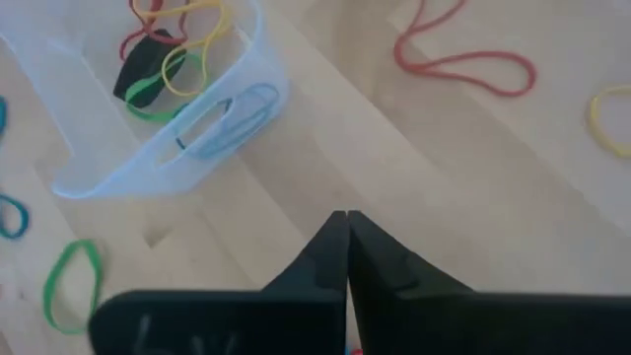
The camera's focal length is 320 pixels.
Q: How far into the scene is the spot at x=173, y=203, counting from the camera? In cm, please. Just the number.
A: 23.4
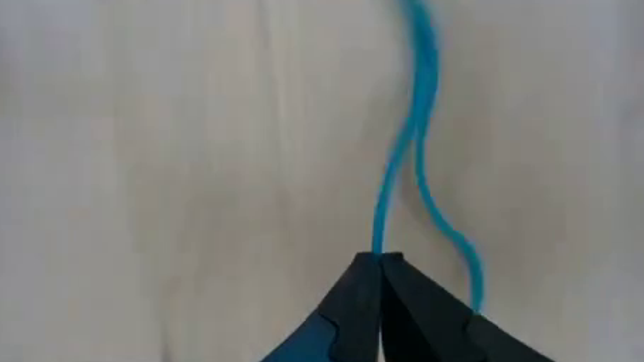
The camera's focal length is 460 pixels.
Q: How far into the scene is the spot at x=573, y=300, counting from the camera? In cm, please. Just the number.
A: 12.2
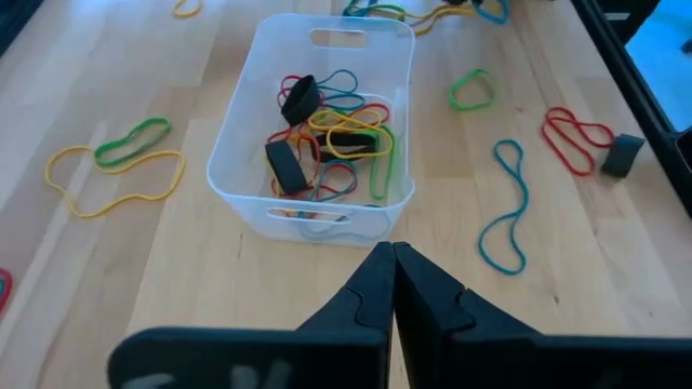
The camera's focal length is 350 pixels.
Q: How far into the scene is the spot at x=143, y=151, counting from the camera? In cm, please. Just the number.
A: 33.8
